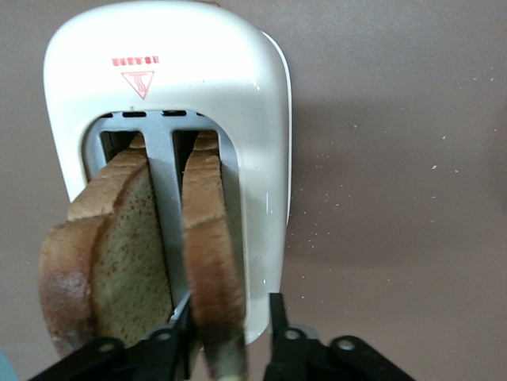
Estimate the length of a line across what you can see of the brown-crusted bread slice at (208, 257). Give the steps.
Real size ≈ 1.8 cm
Edges: (185, 261), (233, 253)
Apparent size = √((233 − 185)² + (261 − 253)²) = 49 px
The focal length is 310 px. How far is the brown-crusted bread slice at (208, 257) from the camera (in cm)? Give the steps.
Distance = focal length × real size / apparent size = 310 × 1.8 / 49 = 11.4 cm
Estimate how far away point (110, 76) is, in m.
0.149
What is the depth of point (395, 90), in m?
0.287
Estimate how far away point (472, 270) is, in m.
0.349
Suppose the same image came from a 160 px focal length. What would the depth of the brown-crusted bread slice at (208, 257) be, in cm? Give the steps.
Distance = focal length × real size / apparent size = 160 × 1.8 / 49 = 5.9 cm
